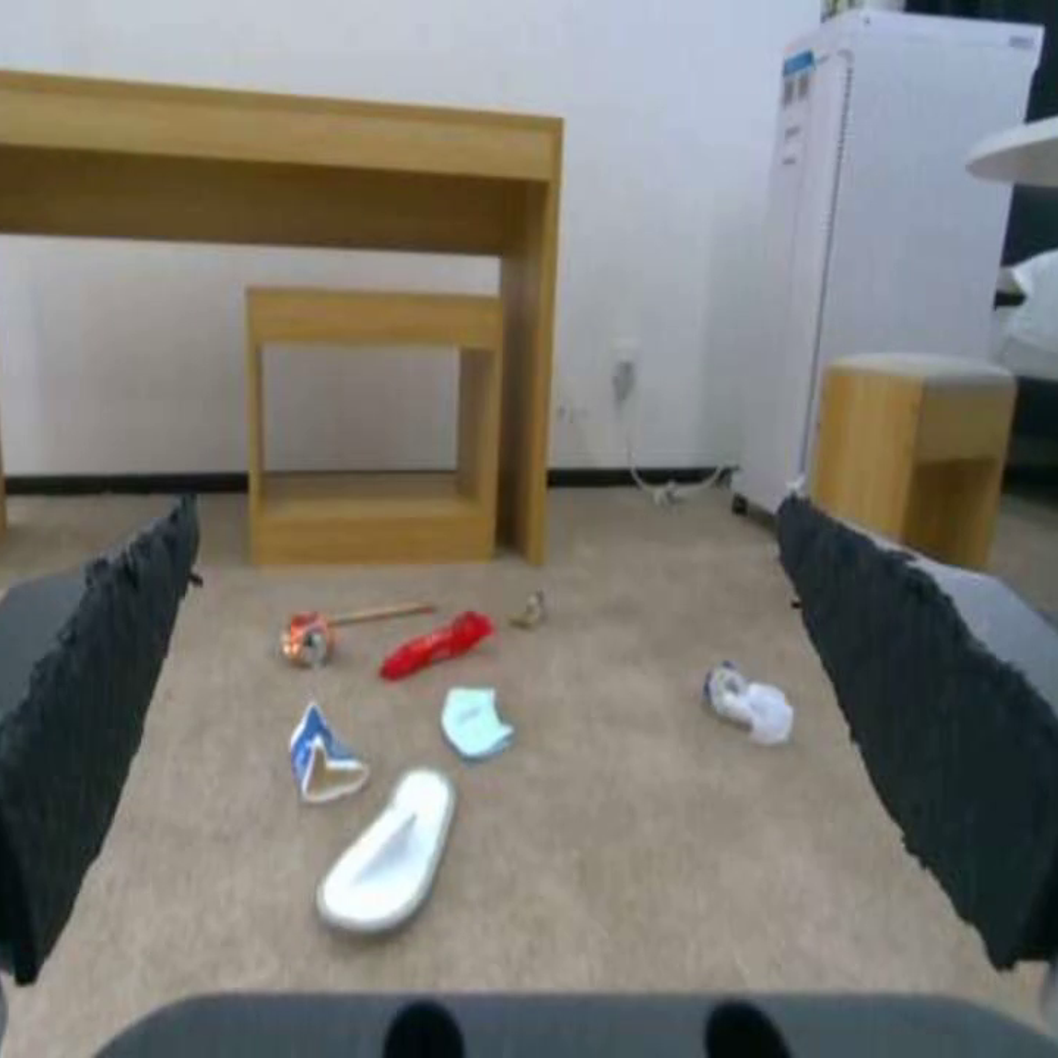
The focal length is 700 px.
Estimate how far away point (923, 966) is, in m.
0.732
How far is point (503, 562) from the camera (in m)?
1.712
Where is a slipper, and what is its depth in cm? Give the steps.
Pixel: (375, 883)
Endpoints: (363, 831), (431, 884)
Size in pixels = √((431 − 363)² + (884 − 831)²) = 86 px
Physical size ≈ 9.5 cm
Distance from the camera = focal length × physical size ÷ size in pixels = 700 × 9.5 ÷ 86 = 77.3 cm
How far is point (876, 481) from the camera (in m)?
1.534
